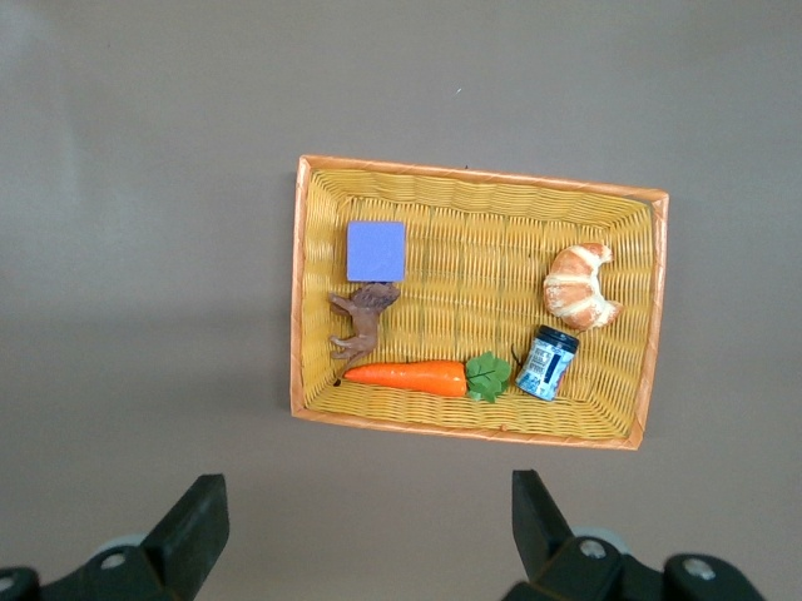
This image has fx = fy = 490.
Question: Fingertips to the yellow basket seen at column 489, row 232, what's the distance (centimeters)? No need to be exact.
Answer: 44 centimeters

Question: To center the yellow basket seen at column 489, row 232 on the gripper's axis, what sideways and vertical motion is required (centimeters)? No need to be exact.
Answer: 11 centimeters to the right; 9 centimeters up

